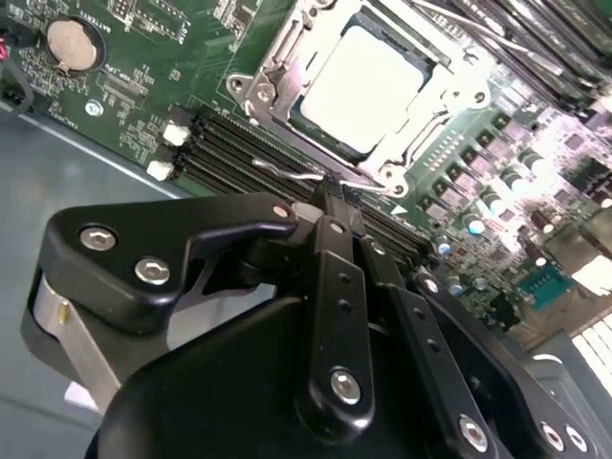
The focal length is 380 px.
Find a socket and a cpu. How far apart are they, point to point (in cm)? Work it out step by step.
Socket: at (278, 91), depth ≈ 16.5 cm
Cpu: at (368, 80), depth ≈ 16.0 cm
Difference across the image ≈ 3.8 cm
Depth difference = 16.5 - 16.0 = 0.5 cm
Distance = √(difference across the image² + depth difference²) = √(3.8² + 0.5²) = 3.8 cm
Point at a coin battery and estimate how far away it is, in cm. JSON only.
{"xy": [72, 43], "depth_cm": 15.8}
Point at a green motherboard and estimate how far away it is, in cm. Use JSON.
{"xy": [144, 86], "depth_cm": 17.2}
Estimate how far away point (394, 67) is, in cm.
15.7
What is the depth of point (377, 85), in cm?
16.1
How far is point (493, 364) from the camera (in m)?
0.093
